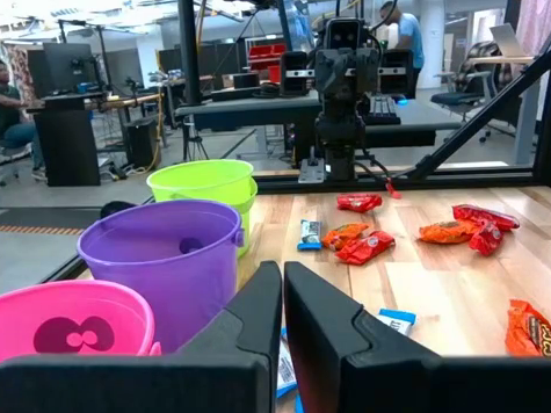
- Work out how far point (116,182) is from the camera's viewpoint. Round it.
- 14 ft.
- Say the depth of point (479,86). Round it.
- 16 ft.
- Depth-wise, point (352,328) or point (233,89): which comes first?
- Point (352,328).
